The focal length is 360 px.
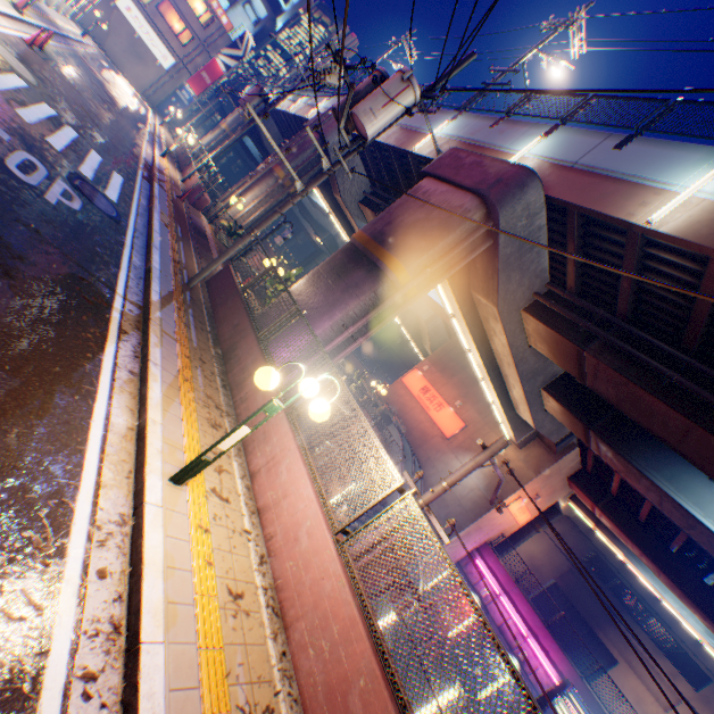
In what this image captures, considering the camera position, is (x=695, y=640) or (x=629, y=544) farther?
(x=695, y=640)

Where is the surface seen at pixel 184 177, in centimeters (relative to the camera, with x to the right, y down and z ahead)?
(-1129, -1173, 2392)

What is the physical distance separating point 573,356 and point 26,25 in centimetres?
2522

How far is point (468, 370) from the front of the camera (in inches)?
1081

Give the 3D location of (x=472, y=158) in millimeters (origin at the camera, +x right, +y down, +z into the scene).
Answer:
(3557, -6112, 11250)

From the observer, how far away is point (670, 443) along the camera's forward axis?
32.5 feet

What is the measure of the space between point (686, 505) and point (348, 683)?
44.0ft

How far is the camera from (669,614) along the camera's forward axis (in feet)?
107

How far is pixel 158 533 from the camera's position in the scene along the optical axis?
3.87 m

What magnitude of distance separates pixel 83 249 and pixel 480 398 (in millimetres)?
23874

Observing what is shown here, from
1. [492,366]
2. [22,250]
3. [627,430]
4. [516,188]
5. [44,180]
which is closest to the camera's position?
[22,250]

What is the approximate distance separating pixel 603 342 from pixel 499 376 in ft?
21.6

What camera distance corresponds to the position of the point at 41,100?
10.7 m

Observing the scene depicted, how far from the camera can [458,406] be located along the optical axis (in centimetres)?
2615

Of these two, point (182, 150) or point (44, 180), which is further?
point (182, 150)

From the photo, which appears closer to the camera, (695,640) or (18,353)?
(18,353)

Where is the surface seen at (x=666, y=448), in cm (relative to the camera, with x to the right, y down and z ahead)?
(1093, 323, 1281)

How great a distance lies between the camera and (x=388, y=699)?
3.60 metres

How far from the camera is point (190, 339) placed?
7921 mm

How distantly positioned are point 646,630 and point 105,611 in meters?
47.7

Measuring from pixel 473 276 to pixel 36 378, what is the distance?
37.8ft

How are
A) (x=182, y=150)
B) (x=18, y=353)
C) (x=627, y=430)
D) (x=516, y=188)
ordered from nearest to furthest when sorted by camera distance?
1. (x=18, y=353)
2. (x=516, y=188)
3. (x=627, y=430)
4. (x=182, y=150)

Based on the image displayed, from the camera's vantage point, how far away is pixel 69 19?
28733 mm
